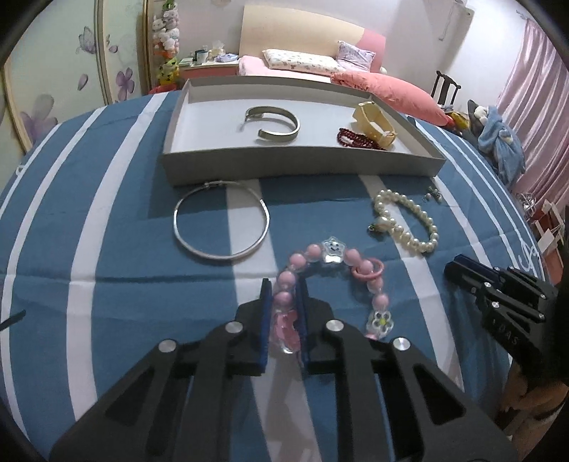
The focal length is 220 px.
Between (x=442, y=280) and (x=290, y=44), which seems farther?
(x=290, y=44)

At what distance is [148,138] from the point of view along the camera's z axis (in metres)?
0.200

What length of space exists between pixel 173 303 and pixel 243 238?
0.064 m

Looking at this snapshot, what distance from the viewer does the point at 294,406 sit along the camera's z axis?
3.62 inches

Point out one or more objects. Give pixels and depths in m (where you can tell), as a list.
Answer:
- chair [446, 85]
- silver bangle [221, 220]
- silver cuff [276, 124]: 0.242 m
- pink bead bracelet [359, 265]
- cream watch [373, 123]
- grey tray [302, 162]: 0.177 m

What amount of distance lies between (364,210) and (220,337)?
0.514 ft

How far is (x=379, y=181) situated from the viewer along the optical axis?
8.37 inches

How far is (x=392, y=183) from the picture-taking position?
215 millimetres

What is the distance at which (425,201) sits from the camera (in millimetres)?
211

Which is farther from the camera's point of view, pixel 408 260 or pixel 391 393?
pixel 408 260

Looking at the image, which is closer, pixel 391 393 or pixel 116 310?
pixel 391 393

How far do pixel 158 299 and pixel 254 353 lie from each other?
80 mm

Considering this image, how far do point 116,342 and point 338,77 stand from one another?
1.646 meters

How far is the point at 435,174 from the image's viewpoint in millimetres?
244

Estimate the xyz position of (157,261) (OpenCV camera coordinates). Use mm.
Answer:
(-83, 19, 126)

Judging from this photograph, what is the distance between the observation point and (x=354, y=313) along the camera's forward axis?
0.129 metres

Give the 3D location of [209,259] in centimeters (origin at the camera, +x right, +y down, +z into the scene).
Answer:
(-4.8, 1.8, 13.4)

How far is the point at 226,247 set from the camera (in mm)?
141
